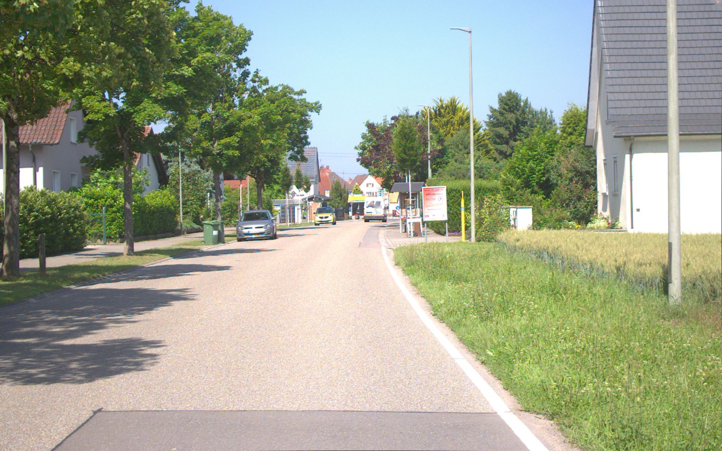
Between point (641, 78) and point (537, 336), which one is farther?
point (641, 78)

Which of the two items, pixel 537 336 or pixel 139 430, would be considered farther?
pixel 537 336

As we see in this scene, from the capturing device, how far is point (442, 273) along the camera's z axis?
944 inches

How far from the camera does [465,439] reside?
8474 mm

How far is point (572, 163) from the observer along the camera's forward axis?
59.9 meters

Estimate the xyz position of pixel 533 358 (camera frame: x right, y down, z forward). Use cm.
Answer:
(157, 123, 1156)

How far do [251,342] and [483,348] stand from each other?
2.55 m

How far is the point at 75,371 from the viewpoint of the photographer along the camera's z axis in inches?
463

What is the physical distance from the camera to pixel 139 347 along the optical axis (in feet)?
44.9

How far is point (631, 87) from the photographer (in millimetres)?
48760

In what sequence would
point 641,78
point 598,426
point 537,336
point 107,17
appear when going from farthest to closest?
point 641,78
point 107,17
point 537,336
point 598,426

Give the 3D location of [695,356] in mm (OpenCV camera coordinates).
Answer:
(3066, 1228, 11716)

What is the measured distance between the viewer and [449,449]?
807 centimetres

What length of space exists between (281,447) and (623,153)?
44442 mm

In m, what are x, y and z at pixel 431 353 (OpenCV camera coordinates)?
(0.75, 1.36, 13.28)

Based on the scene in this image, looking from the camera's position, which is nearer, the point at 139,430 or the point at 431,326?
the point at 139,430

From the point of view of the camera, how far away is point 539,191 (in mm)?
54648

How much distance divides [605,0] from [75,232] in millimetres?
22689

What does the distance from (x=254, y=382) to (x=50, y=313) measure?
8.71 meters

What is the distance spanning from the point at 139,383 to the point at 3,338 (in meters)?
5.04

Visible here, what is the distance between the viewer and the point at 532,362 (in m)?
11.4

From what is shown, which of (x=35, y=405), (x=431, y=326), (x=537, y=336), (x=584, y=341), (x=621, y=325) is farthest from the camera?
(x=431, y=326)

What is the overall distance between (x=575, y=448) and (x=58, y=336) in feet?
28.3
